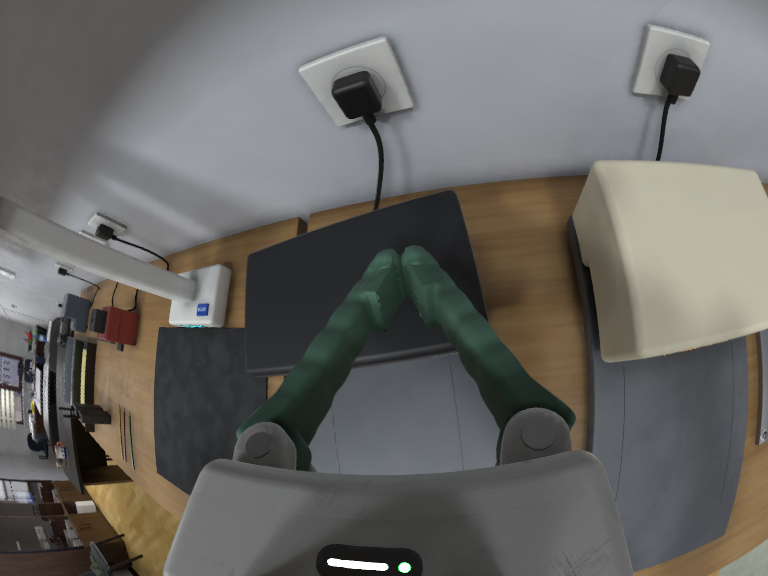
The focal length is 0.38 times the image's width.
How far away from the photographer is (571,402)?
26.9 centimetres

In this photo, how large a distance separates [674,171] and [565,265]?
0.579 ft

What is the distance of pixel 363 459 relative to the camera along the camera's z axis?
0.317m

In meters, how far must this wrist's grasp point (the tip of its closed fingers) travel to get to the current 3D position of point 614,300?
0.185

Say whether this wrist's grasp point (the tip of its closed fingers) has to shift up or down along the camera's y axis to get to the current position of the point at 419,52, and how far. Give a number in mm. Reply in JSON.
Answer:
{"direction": "up", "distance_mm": 192}

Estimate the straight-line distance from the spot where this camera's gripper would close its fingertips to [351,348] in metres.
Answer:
0.067

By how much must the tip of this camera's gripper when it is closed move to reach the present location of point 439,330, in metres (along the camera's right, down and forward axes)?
(0.031, 0.043, 0.051)

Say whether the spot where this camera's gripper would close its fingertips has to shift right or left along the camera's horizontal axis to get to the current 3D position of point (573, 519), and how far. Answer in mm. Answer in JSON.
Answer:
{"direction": "right", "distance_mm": 22}

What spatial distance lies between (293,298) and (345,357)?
0.592ft

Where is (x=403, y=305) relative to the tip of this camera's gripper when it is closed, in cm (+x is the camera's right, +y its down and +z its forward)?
(0.4, 2.5, 6.6)

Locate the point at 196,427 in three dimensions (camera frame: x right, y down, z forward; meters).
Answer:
(-0.354, 0.263, 0.436)

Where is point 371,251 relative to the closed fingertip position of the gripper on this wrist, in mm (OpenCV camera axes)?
(-23, -23, 91)

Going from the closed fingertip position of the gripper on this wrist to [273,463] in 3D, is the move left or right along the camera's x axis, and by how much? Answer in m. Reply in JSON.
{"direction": "left", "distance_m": 0.042}

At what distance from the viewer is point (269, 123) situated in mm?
275

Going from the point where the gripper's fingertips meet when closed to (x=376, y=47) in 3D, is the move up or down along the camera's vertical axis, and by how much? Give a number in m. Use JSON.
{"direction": "up", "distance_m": 0.186}

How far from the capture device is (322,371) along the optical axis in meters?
0.105

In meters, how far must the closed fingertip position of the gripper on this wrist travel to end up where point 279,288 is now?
0.168

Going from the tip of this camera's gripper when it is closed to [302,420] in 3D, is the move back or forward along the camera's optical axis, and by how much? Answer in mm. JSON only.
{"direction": "back", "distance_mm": 85}

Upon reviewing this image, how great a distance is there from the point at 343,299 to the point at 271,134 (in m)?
0.211

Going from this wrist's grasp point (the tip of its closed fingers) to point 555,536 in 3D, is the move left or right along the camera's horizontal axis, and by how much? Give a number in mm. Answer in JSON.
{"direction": "right", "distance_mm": 18}
